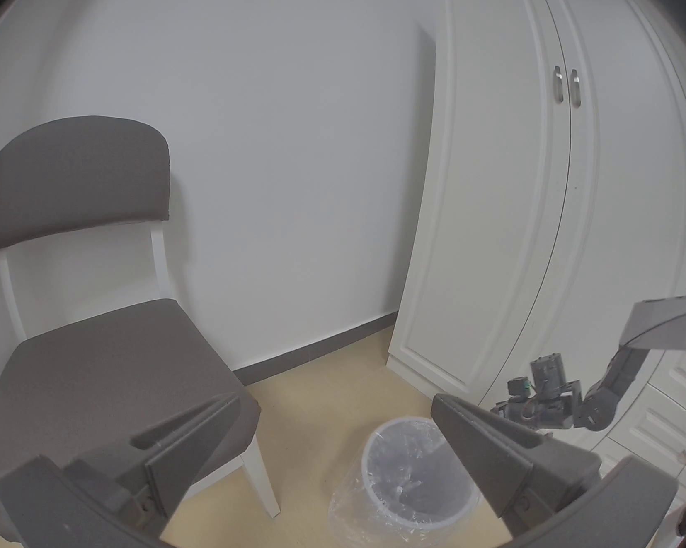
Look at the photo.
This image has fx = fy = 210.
### How far away from the viewer does point [289, 341] sit?
Its depth is about 753 mm.

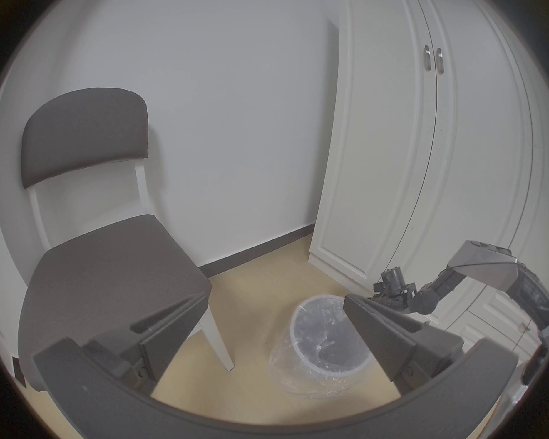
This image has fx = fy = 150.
### How far away from the viewer does point [302, 277] sit?
Its depth is about 789 mm.

